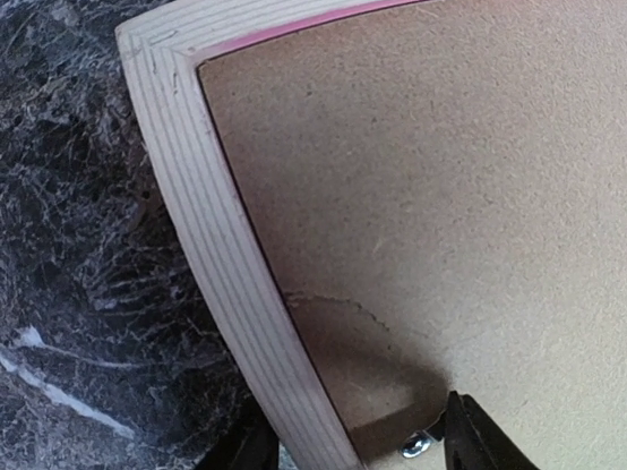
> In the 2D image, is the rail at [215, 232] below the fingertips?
No.
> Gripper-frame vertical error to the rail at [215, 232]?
4.9 cm up.
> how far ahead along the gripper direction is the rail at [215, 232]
1.0 cm.
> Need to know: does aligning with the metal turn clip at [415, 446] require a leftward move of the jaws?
No.
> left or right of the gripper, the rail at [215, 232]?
Left.
